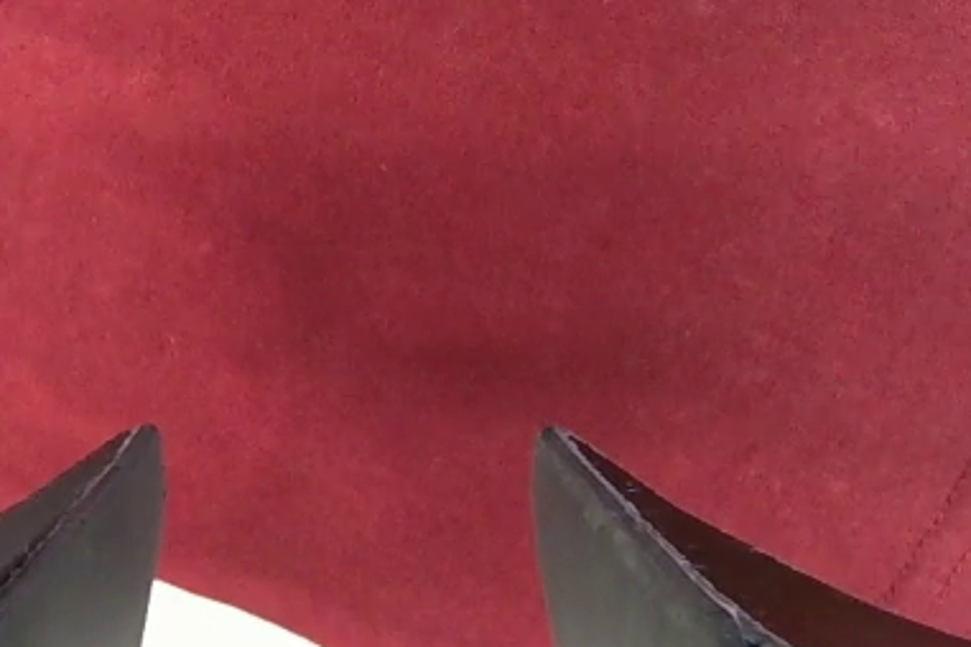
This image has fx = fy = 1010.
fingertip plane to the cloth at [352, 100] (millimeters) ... 49
